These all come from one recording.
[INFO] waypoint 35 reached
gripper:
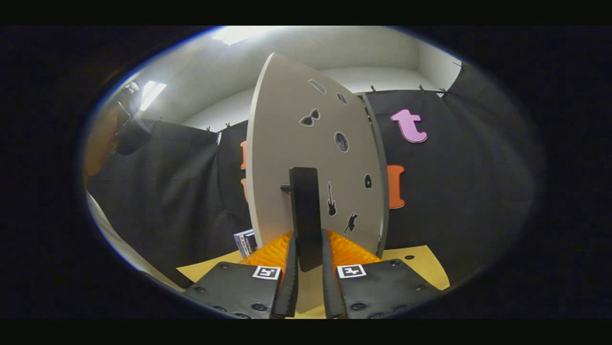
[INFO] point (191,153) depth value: 1.077 m
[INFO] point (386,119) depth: 0.783 m
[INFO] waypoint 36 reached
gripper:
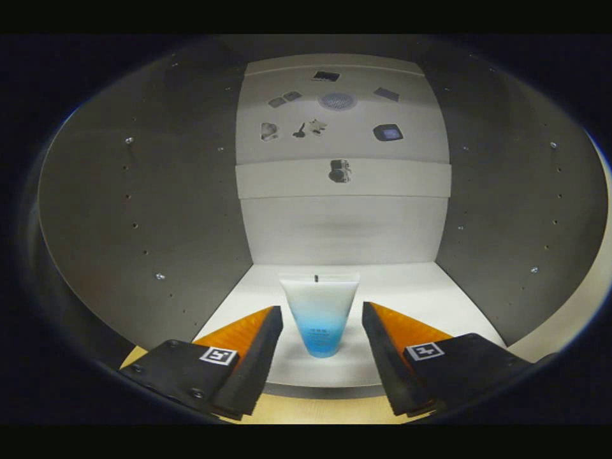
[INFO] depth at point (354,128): 0.315 m
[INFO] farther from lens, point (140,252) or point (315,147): point (315,147)
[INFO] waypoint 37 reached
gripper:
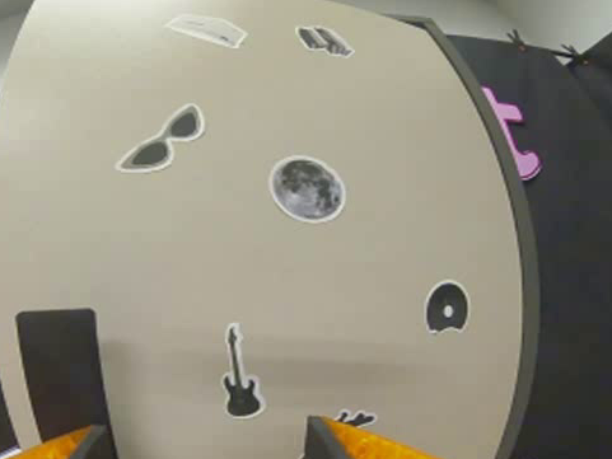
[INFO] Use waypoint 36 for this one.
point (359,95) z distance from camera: 0.291 m
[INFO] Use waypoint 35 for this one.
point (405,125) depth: 0.732 m
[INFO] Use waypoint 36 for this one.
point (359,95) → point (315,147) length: 0.144 m
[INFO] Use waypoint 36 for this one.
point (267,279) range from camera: 0.357 m
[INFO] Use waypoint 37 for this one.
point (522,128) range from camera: 0.782 m
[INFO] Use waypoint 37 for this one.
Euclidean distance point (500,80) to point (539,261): 0.442 m
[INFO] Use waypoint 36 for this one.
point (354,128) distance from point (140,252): 0.364 m
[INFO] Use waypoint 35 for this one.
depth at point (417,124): 0.706 m
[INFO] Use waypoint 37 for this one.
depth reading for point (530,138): 0.777 m
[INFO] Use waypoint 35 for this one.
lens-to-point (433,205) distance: 0.672 m
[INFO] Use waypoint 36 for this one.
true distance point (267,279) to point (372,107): 0.400 m
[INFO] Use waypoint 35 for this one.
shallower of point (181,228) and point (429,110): point (429,110)
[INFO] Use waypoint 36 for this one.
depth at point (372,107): 0.296 m
